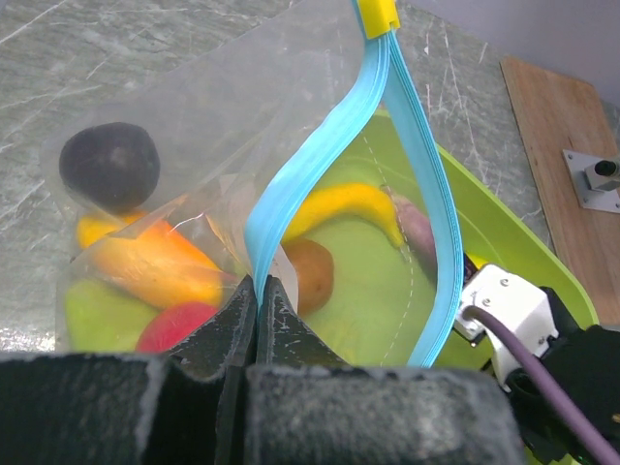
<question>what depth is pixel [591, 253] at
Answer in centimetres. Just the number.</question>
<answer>61.2</answer>
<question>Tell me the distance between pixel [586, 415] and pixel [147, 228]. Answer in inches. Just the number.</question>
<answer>10.9</answer>
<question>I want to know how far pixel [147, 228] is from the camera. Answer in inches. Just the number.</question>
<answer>11.4</answer>
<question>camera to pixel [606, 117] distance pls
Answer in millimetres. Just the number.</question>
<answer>802</answer>
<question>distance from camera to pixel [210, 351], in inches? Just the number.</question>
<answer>3.1</answer>
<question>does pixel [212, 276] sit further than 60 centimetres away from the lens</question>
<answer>No.</answer>
